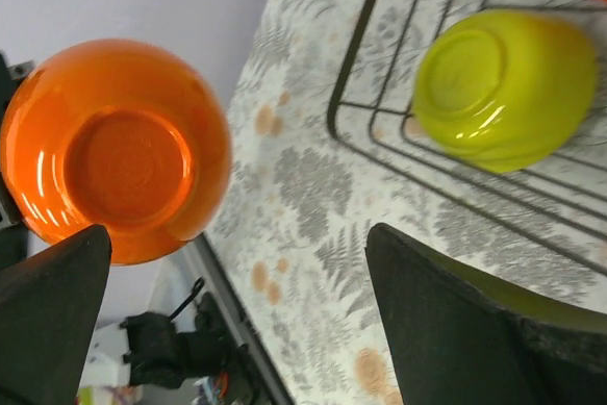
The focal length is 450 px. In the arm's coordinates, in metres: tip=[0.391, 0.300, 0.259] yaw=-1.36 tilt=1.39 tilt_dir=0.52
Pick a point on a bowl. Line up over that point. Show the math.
Bowl: pixel (115, 150)
Spot straight below the gripper: (605, 275)
Gap right in the image ≈ -0.046 m
Gap up in the image ≈ 0.039 m
Image right, in the arm's axes = (cos(yaw), sin(yaw)) = (cos(-1.36), sin(-1.36)) = (0.209, -0.978)
Image up, in the arm's axes = (-sin(yaw), cos(yaw)) = (0.978, 0.209)
Move = gap right · image right + gap up · image up = -0.046 · (0.209, -0.978) + 0.039 · (0.978, 0.209) = (0.029, 0.053) m
Target = tip + move = (0.391, 0.300) + (0.029, 0.053) = (0.420, 0.353) m
Distance to move = √(0.029² + 0.053²) = 0.060 m
Lined up already (within 0.02 m)? 0.060 ≥ 0.02, so no
